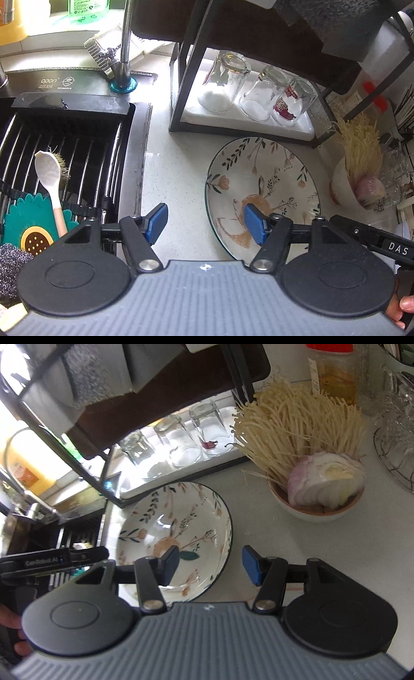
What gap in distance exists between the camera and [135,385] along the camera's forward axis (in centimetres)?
19.6

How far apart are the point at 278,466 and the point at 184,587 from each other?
180 millimetres

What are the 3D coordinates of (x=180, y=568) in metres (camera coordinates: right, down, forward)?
(-0.039, 0.088, 0.241)

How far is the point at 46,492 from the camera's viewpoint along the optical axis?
527mm

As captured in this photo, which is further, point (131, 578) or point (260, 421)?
point (260, 421)

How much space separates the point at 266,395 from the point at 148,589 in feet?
0.702

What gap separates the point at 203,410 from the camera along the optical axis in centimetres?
28.3

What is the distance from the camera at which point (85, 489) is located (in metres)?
0.465

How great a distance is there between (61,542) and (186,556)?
0.442 m

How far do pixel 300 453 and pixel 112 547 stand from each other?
0.333 m

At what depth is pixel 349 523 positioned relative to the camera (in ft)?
0.648

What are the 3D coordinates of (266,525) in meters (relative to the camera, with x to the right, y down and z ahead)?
(0.073, 0.030, 0.240)

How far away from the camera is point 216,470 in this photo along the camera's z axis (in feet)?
1.033

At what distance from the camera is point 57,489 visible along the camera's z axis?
540mm

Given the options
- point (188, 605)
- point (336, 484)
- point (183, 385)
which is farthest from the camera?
point (183, 385)

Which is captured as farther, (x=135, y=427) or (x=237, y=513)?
(x=135, y=427)

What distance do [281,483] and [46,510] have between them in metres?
0.670

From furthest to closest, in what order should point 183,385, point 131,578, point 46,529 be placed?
point 46,529
point 183,385
point 131,578

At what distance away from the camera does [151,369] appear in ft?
0.607

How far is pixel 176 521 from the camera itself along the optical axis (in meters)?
0.284

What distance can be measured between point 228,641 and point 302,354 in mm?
440

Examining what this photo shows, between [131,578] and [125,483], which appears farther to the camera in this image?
[125,483]

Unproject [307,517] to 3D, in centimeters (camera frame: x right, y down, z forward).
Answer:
(9.4, 1.3, 16.6)
